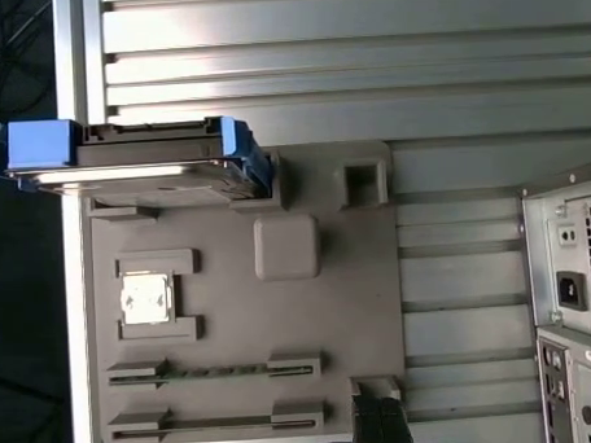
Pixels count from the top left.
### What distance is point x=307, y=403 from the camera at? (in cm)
It's about 36 cm away.

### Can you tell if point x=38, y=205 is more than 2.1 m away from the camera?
no

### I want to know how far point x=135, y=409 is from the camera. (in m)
0.37 m, roughly.

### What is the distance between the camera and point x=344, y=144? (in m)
Maybe 0.37 m.

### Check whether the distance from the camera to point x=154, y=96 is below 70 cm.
yes

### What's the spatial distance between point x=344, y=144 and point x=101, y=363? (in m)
Roughly 0.23 m in a straight line.

